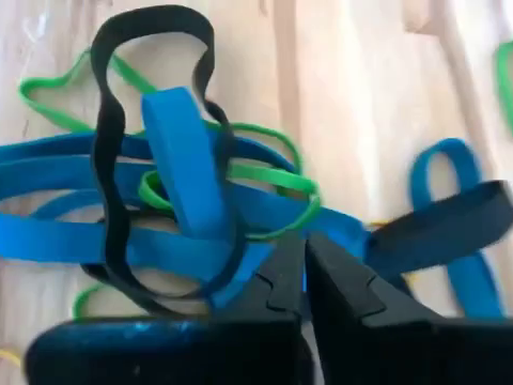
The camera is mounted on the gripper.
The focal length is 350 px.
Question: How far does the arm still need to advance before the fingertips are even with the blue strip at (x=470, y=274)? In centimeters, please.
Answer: ~5.3 cm

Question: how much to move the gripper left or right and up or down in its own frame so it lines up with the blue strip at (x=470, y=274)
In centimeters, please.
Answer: Right by 8.8 cm / down by 4.4 cm

